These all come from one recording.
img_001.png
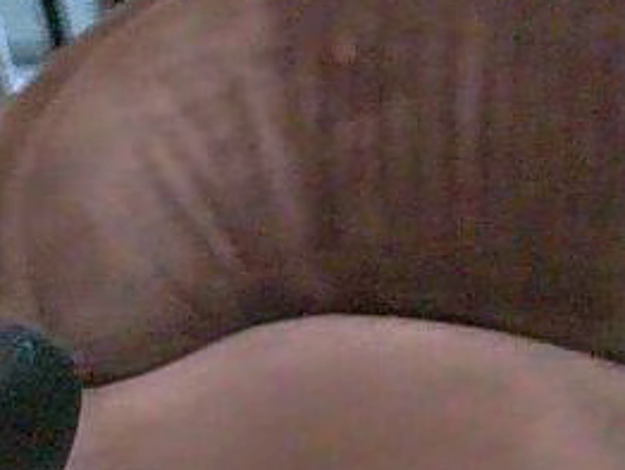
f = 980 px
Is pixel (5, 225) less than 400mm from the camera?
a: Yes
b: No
b
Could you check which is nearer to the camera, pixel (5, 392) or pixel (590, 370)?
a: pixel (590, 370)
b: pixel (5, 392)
b
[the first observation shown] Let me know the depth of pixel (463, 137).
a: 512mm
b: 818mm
b
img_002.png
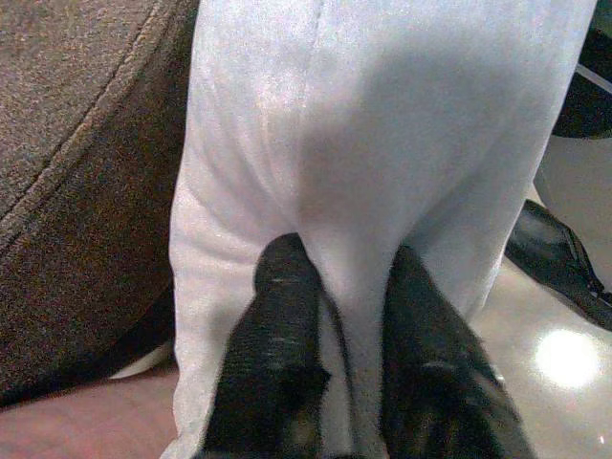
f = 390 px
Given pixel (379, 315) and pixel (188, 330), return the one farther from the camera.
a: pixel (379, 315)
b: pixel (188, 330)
b
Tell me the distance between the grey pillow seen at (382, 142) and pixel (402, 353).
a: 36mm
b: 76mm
a
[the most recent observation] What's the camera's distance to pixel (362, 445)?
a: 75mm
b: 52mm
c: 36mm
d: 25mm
a
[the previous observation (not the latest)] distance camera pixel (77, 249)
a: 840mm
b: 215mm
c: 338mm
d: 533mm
a
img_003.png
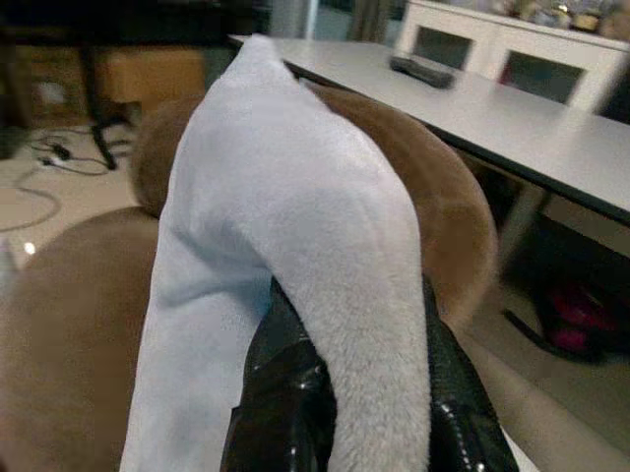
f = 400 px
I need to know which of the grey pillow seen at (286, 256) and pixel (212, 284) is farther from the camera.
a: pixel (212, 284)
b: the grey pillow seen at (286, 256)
a
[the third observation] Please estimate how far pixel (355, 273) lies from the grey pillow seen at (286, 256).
12mm.
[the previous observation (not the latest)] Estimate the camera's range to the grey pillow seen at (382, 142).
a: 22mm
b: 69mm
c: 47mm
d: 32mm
b
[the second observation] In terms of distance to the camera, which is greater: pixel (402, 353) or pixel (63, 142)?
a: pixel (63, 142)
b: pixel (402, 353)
a
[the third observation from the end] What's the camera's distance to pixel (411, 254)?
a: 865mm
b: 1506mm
a
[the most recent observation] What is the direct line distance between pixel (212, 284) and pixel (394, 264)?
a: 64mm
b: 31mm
a
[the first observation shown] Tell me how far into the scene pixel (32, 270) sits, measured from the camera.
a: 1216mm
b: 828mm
b
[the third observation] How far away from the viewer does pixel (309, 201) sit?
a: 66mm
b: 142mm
a
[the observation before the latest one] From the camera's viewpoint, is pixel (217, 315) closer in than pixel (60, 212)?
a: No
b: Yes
b
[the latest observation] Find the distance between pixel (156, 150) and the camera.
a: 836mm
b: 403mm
a
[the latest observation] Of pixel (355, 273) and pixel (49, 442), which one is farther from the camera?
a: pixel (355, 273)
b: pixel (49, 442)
b
